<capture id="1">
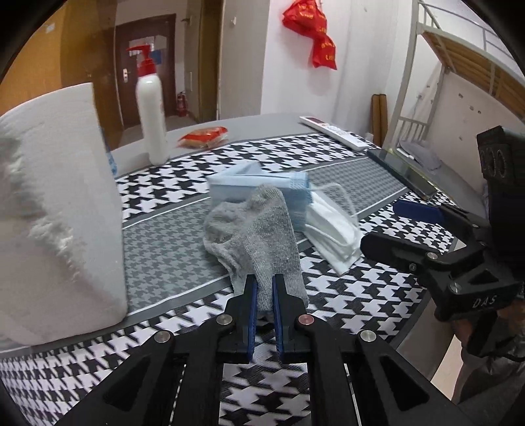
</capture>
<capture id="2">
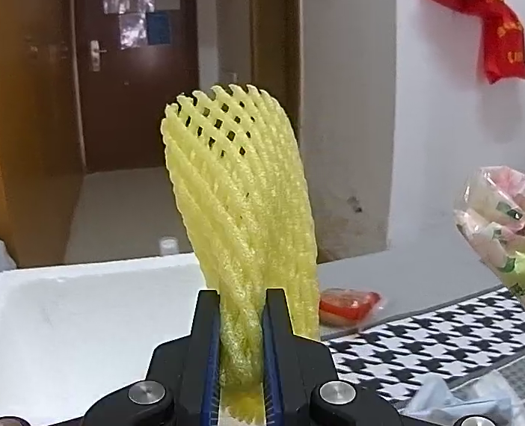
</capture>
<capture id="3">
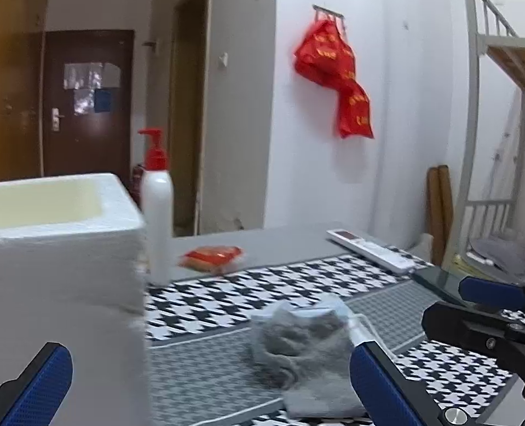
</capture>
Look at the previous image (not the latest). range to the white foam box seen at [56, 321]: 11.9 inches
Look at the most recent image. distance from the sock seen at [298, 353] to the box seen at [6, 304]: 8.8 inches
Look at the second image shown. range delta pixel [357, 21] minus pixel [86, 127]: -81.0 inches
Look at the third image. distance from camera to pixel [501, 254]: 54.1 inches
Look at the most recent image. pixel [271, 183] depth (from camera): 61.6 inches
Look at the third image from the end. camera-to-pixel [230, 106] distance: 62.3 inches
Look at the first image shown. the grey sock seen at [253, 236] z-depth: 5.1 inches
